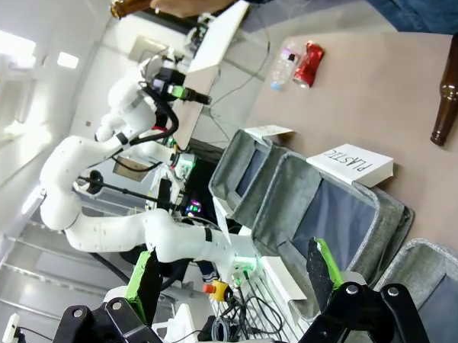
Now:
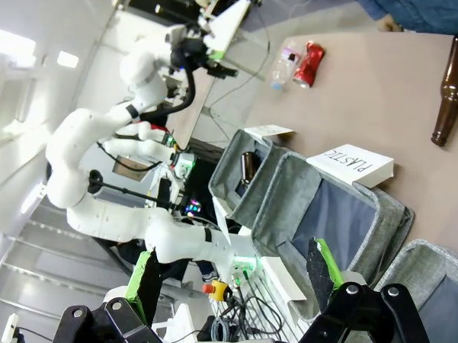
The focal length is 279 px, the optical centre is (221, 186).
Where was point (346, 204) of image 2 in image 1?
[346, 204]
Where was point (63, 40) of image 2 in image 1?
[63, 40]
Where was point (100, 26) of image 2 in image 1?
[100, 26]
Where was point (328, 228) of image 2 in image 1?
[327, 227]
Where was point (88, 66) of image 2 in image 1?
[88, 67]
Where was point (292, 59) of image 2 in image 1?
[291, 59]
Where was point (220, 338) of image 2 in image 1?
[221, 338]
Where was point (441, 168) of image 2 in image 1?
[441, 167]
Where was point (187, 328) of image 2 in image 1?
[187, 328]
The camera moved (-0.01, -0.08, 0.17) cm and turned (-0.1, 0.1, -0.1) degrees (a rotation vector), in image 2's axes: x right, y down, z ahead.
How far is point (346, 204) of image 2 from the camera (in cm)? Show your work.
Match in image 1: (346, 204)
Lens distortion: too large to triangulate
Depth by eye ≈ 49.8 cm
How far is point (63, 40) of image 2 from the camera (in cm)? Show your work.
Match in image 1: (63, 40)
Lens distortion: too large to triangulate
Depth by eye ≈ 311.5 cm
